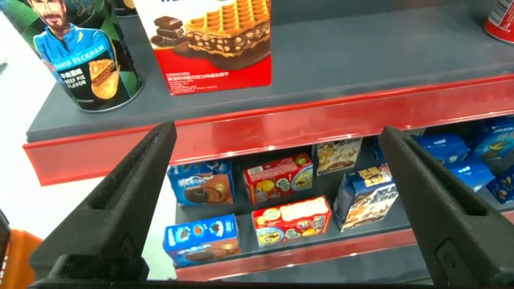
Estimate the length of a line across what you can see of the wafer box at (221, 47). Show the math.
True span ≈ 9.3 cm
Endpoints: (152, 47), (269, 47)
Span in the image = 269 − 152 = 117 px
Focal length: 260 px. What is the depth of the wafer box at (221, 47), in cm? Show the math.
Distance = focal length × true span / span in the image = 260 × 9.3 / 117 = 20.7 cm
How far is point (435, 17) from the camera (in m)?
0.32
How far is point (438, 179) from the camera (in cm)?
9.3
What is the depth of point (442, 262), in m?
0.08
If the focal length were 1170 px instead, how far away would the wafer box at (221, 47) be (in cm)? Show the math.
Distance = focal length × true span / span in the image = 1170 × 9.3 / 117 = 93.0 cm
